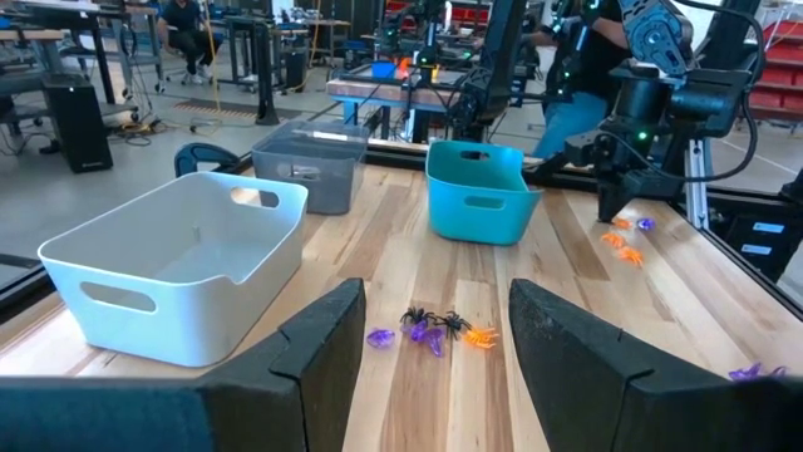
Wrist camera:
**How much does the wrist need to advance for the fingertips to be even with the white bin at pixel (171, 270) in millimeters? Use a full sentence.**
The along-axis distance from the fingertips to the white bin at pixel (171, 270) works out to 270 mm.

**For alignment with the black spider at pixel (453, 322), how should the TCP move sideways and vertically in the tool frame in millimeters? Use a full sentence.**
In the plane normal to the approach direction, the tool must move to align with the black spider at pixel (453, 322) by 34 mm to the right and 151 mm down.

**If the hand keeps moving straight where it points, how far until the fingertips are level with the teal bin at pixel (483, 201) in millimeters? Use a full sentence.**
Projected onto the approach axis, the distance from the fingertips to the teal bin at pixel (483, 201) comes to 373 mm.

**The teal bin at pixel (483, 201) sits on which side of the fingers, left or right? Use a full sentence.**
For alignment with the teal bin at pixel (483, 201), the direction of travel is right.

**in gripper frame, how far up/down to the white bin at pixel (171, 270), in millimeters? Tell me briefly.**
You'd move 122 mm down.

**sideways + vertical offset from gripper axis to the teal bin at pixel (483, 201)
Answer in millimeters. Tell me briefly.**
It's 83 mm to the right and 79 mm down.

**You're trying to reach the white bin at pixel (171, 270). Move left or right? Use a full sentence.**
Compared with the jaws, the white bin at pixel (171, 270) is off to the left.

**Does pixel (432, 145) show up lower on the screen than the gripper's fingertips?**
No.

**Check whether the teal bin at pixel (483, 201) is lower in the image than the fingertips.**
No.

